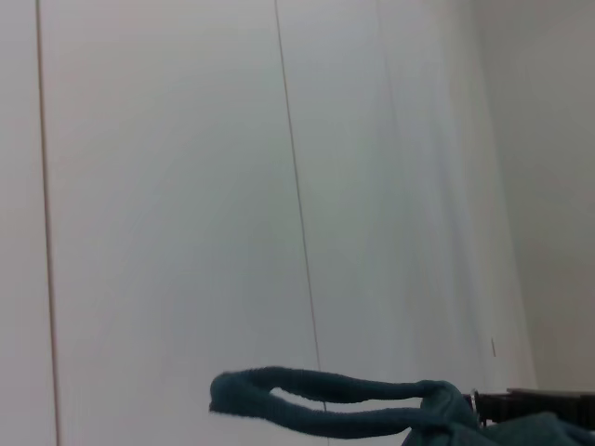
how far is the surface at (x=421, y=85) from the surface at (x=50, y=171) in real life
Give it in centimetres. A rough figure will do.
93 cm
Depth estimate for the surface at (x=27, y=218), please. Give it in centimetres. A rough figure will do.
44 cm
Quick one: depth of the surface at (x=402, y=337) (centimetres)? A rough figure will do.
93 cm
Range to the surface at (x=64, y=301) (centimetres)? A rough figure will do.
46 cm
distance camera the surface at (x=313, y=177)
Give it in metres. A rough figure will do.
0.80 m
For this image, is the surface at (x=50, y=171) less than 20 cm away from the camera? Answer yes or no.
no
